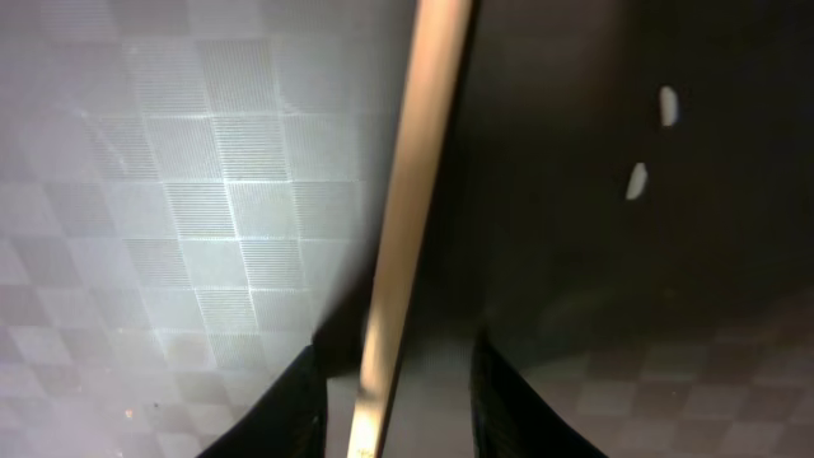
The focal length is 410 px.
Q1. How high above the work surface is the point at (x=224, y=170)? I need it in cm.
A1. 0.0 cm.

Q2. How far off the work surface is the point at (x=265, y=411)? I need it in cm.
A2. 2.7 cm.

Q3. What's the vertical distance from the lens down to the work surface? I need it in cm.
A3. 7.1 cm.

